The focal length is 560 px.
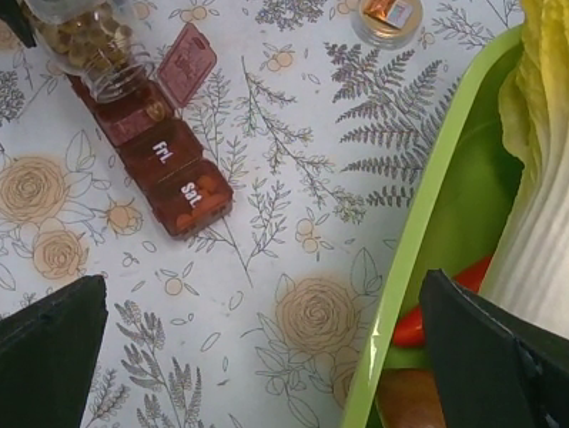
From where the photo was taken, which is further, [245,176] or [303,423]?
[245,176]

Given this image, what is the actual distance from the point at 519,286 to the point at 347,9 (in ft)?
0.70

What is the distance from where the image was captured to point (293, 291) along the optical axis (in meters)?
0.30

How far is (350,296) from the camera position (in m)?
0.30

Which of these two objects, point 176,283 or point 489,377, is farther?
point 176,283

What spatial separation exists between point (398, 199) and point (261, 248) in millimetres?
81

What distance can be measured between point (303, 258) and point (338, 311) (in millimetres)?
33

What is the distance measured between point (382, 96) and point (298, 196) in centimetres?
8.1

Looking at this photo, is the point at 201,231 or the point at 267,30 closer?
the point at 201,231

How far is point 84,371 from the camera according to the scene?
0.13 m

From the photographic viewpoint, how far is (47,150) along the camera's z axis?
0.31 meters

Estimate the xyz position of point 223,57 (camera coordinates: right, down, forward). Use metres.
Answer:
(-0.037, -0.093, 0.335)

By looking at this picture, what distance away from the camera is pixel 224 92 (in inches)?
12.92

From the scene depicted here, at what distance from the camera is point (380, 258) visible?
0.996 ft

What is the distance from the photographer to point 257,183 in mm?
313

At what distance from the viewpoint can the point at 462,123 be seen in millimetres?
241

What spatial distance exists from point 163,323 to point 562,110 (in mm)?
207

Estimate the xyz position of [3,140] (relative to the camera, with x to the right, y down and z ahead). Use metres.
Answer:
(-0.159, -0.042, 0.312)

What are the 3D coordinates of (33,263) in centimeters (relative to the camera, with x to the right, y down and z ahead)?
(-13.3, 2.6, 29.3)

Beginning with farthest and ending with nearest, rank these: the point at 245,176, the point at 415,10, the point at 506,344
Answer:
the point at 415,10, the point at 245,176, the point at 506,344

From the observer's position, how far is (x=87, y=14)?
0.851 feet

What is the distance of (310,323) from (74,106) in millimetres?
182

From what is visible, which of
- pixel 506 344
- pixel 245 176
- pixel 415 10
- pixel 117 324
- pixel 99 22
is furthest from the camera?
pixel 415 10
